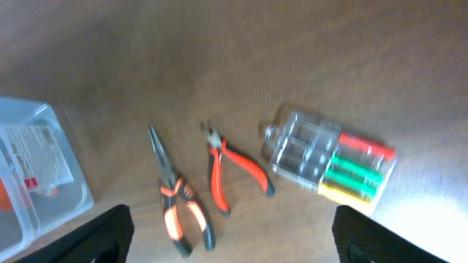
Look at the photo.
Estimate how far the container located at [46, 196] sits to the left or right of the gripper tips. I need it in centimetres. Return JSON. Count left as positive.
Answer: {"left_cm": 21.1}
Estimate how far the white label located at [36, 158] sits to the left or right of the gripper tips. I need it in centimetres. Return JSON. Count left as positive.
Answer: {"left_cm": 22.9}
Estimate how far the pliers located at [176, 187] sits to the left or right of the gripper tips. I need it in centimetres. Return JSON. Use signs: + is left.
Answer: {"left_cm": 6.8}
